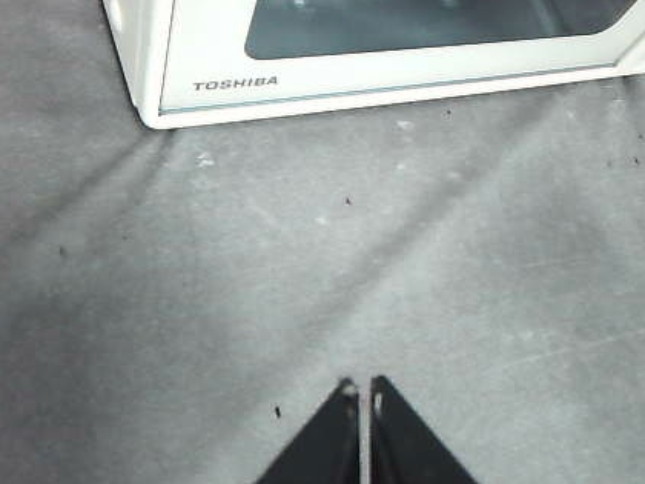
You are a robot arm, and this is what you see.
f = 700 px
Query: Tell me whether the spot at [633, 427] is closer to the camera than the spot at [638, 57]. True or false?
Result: true
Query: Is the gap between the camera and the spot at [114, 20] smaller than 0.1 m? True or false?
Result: false
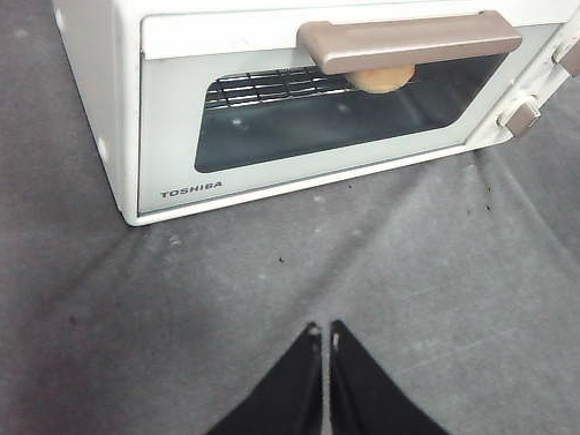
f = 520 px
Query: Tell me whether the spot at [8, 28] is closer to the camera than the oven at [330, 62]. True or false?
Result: false
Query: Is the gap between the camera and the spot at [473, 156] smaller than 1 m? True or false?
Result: true
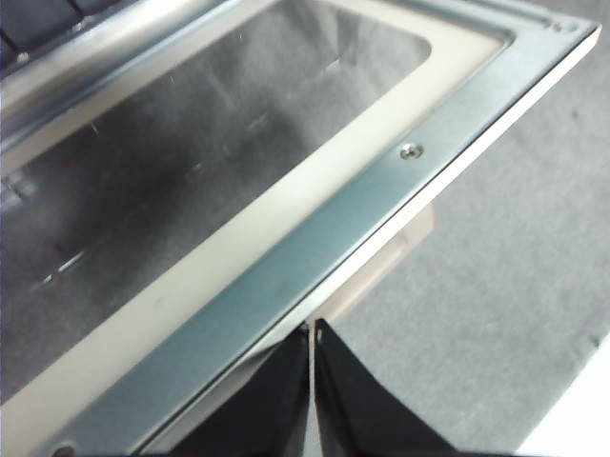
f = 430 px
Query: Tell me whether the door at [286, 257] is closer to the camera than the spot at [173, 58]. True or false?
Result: true
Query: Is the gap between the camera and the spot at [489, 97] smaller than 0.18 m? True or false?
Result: true
